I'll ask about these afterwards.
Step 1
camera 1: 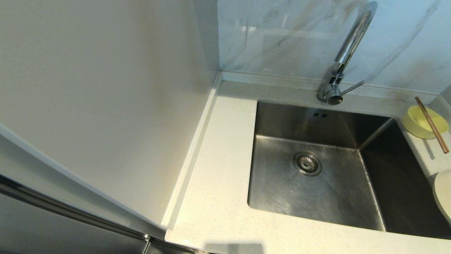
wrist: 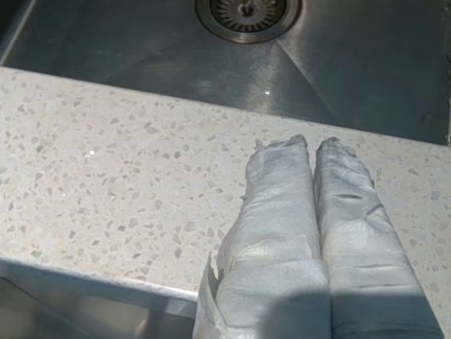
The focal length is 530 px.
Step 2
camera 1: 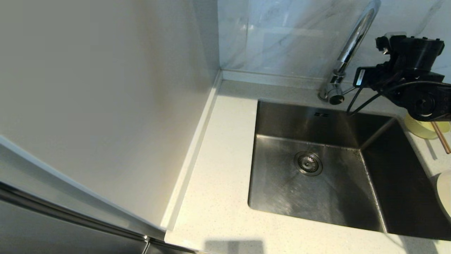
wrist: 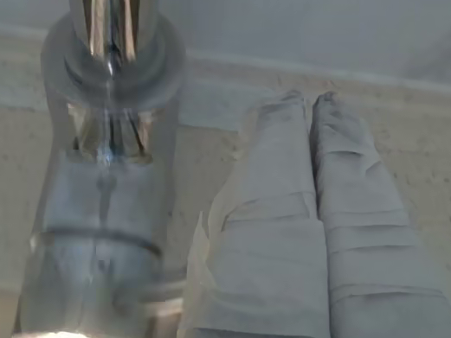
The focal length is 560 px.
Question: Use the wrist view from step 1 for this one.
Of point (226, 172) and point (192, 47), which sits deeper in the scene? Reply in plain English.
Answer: Of point (226, 172) and point (192, 47), the more remote from the camera is point (192, 47).

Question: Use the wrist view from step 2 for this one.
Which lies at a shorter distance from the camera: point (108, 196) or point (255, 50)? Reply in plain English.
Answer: For point (108, 196) versus point (255, 50), closer to the camera is point (108, 196).

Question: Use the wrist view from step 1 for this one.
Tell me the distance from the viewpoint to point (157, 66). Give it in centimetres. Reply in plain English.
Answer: Along the camera's viewing axis, point (157, 66) is 55.7 centimeters out.

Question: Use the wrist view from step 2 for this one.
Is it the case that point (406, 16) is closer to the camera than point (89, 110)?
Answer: No.

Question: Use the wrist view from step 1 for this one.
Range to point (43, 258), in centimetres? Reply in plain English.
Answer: The z-distance from the camera to point (43, 258) is 23.3 centimeters.

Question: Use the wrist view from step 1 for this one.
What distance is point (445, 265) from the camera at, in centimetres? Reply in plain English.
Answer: From the look of it, point (445, 265) is 21.8 centimeters from the camera.

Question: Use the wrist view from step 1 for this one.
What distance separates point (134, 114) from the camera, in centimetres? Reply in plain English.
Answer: Point (134, 114) appears at a camera distance of 27.1 centimeters.

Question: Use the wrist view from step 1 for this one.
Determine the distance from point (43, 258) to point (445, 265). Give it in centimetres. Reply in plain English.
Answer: The distance of point (43, 258) from point (445, 265) is about 17.3 centimeters.

